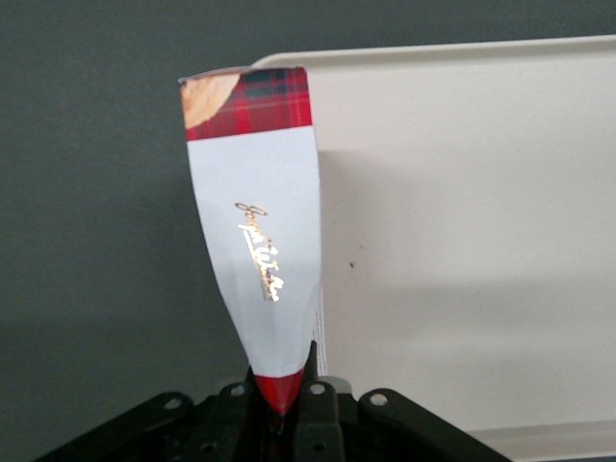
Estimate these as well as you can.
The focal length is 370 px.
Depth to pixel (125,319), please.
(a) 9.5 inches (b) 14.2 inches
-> (a) 9.5 inches
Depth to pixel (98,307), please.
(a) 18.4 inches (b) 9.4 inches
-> (b) 9.4 inches
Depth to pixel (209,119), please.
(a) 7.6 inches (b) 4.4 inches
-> (b) 4.4 inches
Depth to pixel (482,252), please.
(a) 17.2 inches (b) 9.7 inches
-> (b) 9.7 inches
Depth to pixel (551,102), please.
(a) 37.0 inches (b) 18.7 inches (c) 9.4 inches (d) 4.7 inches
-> (c) 9.4 inches
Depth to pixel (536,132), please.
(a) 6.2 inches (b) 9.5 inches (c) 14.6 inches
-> (b) 9.5 inches
